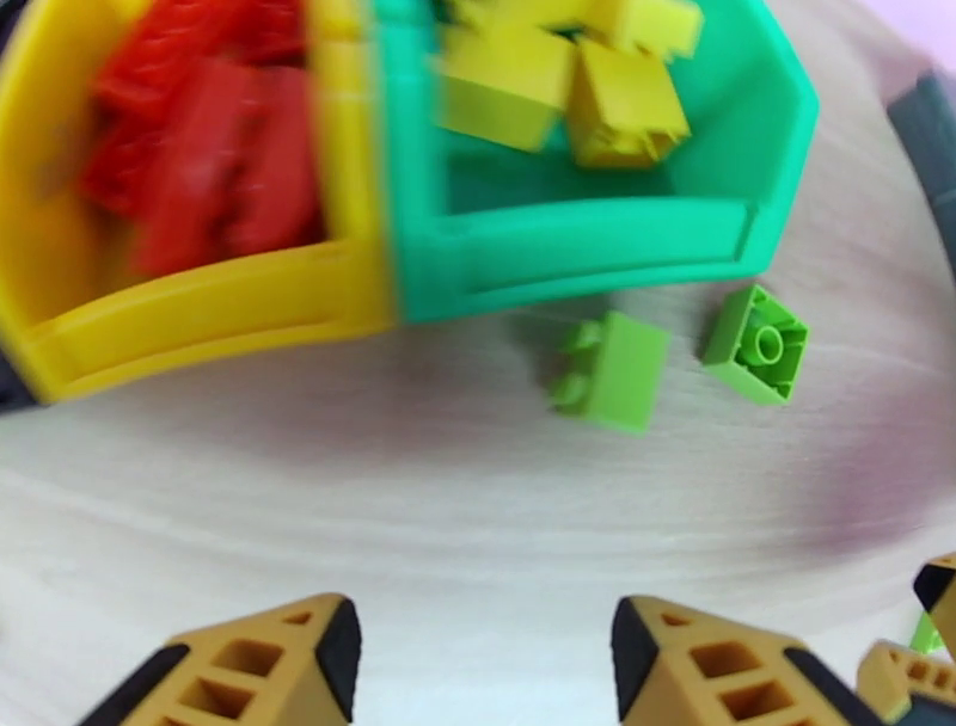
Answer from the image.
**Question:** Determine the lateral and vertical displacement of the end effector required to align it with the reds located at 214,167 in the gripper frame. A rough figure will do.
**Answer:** left by 3 in / up by 3 in

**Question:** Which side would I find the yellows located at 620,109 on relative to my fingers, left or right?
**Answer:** right

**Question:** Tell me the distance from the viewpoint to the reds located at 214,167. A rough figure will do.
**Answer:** approx. 4 in

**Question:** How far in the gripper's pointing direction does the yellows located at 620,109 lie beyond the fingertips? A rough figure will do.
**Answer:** approx. 4 in

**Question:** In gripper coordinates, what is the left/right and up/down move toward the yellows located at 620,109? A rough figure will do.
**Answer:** right by 2 in / up by 4 in

